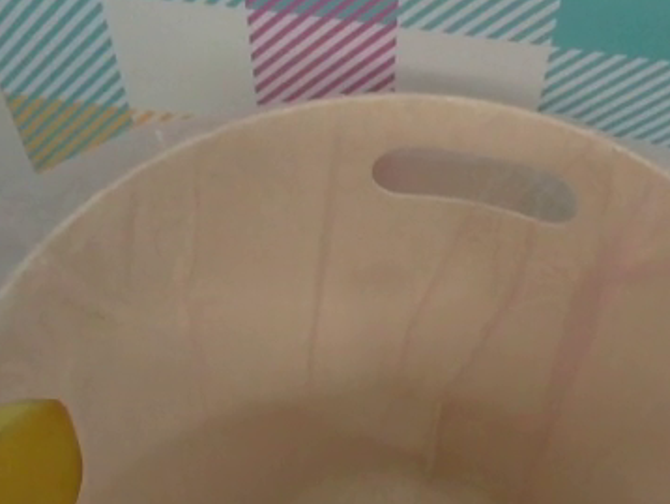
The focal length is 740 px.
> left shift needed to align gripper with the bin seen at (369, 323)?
yes
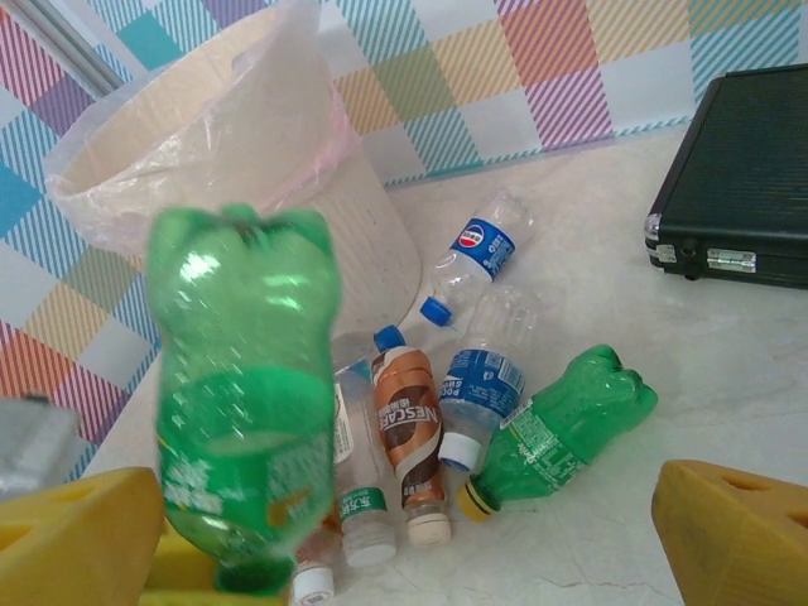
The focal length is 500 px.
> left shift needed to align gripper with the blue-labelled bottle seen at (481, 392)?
no
